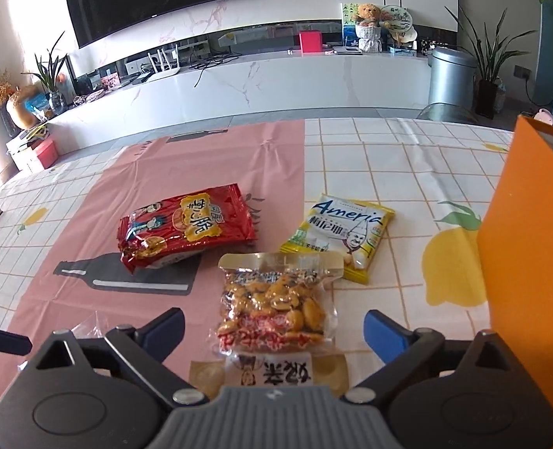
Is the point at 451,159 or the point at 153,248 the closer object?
the point at 153,248

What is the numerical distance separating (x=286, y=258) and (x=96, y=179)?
334mm

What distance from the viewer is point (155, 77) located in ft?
4.804

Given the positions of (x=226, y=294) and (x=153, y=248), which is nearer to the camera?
(x=226, y=294)

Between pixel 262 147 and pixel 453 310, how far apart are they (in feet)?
0.917

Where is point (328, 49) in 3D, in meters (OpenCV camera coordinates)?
(0.291, -0.984, 1.410)

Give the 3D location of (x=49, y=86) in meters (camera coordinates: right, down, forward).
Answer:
(-1.623, -1.033, 1.450)

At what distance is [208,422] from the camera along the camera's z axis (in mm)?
45

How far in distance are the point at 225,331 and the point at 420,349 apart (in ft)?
0.398

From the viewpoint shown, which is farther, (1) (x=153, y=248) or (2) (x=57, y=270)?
(2) (x=57, y=270)

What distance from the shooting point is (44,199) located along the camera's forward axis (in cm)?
37.3

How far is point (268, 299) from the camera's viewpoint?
0.173 m

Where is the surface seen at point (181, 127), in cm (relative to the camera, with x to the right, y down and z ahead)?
(-54.3, -56.3, 156.0)

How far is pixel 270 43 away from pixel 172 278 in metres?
1.748

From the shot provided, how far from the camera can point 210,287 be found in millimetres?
213

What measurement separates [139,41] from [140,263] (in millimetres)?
1897

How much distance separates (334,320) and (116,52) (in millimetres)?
2108

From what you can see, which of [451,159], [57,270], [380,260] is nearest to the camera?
[380,260]

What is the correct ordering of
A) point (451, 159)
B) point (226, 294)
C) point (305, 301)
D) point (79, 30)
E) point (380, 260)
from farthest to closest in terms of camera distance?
point (79, 30)
point (451, 159)
point (380, 260)
point (226, 294)
point (305, 301)

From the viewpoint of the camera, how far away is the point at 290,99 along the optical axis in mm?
1502

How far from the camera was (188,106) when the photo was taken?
1.530m

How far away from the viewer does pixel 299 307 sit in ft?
0.553

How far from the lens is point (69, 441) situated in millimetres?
33
